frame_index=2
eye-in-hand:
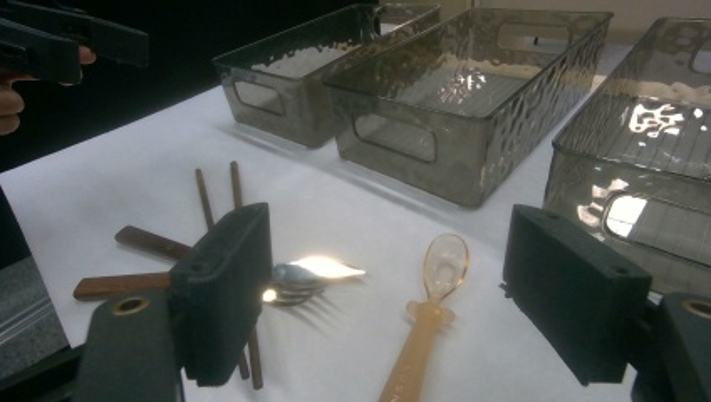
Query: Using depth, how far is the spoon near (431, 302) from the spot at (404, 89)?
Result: 10.2 in
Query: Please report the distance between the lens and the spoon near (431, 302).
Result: 8.4 in
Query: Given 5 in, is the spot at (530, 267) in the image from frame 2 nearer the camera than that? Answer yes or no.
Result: Yes
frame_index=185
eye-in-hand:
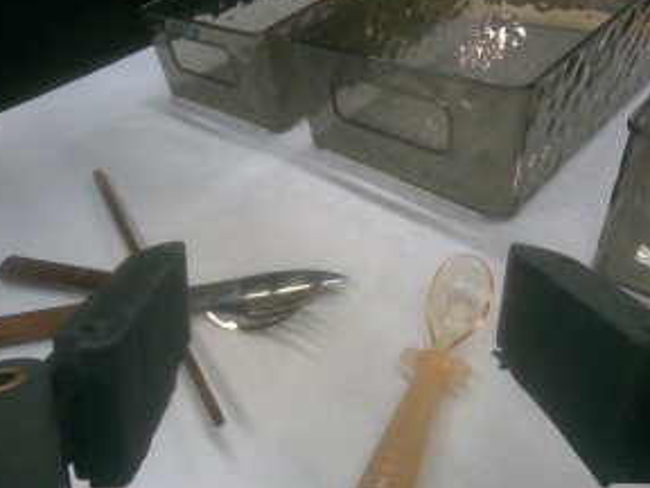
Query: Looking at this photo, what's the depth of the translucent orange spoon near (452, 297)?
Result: 9.2 in
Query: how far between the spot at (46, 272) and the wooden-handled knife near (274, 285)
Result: 5.5 in
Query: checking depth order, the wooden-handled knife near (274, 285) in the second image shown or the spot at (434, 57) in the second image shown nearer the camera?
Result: The wooden-handled knife near (274, 285) in the second image shown
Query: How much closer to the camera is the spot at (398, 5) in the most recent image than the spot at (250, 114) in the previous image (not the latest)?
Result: 2.6 in
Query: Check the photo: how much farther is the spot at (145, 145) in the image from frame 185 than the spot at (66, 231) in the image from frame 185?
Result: 2.7 in
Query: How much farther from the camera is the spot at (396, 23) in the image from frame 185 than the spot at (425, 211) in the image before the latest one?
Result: 3.0 in
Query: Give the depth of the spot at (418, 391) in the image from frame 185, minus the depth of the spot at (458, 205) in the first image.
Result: -3.5 in
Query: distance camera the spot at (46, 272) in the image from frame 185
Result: 10.7 in
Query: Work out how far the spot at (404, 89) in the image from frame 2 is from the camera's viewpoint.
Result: 15.7 in
